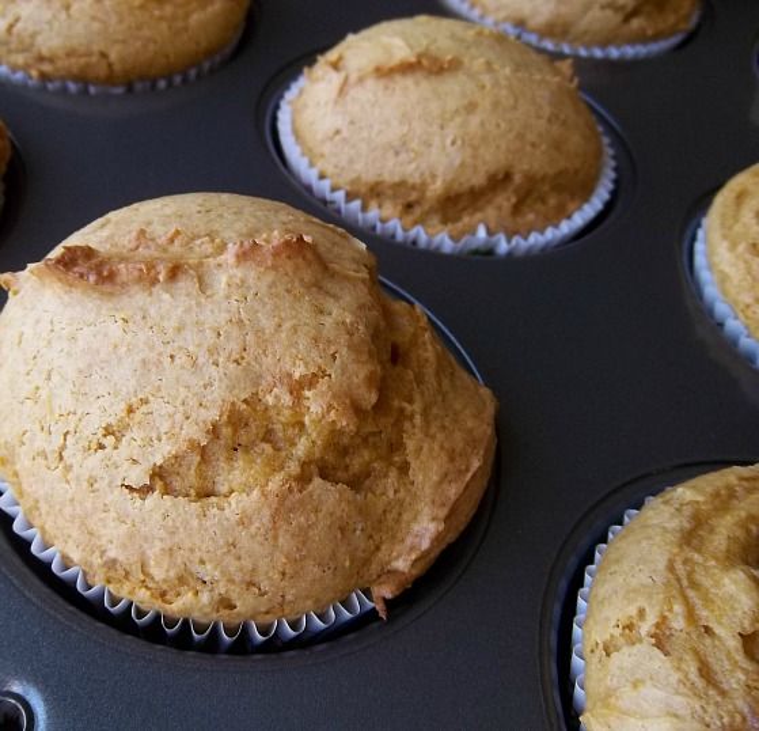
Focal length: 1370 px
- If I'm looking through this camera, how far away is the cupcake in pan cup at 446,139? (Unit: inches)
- Approximately 10.7 in
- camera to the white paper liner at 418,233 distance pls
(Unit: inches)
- Approximately 10.8 in
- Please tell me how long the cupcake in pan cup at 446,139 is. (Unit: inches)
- Approximately 2.7 in
